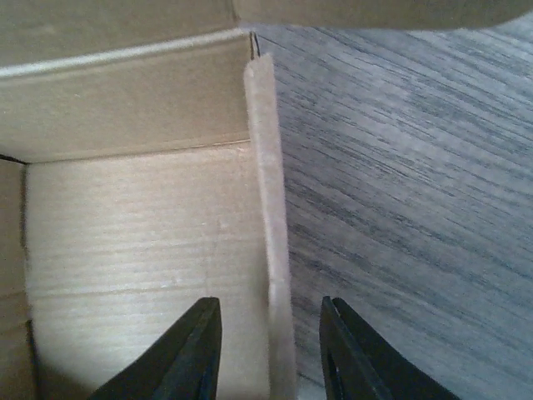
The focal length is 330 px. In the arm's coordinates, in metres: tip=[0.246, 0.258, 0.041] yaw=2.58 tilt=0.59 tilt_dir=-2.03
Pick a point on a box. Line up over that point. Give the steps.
Box: at (143, 200)
Spot straight below the gripper: (275, 301)
Error right in the picture ~ -0.054 m
Error up in the picture ~ 0.038 m
Picture right, in the arm's axes = (cos(yaw), sin(yaw)) = (cos(2.58), sin(2.58)) = (-0.846, 0.533)
Picture up, in the arm's axes = (-sin(yaw), cos(yaw)) = (-0.533, -0.846)
Move = error right * picture right + error up * picture up = -0.054 * (-0.846, 0.533) + 0.038 * (-0.533, -0.846) = (0.025, -0.061) m
Target = tip + move = (0.246, 0.258) + (0.025, -0.061) = (0.271, 0.197) m
Length of the move = sqrt(0.025**2 + (-0.061)**2) = 0.066 m
Lined up already (within 0.02 m)? 0.066 >= 0.02, so no
